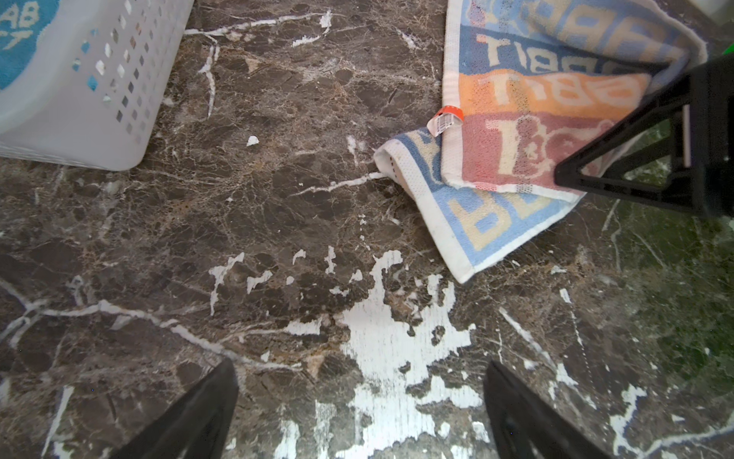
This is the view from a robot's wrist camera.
(1) If each half of the frame held a separate inventory, which half's inventory, right or left, would contain the white basket near (80, 104)?
Solution: left
(2) Moving the block-patterned towel near (551, 56) away from the photo's centre by pulling: which side is the puller on, left or right?
Solution: right
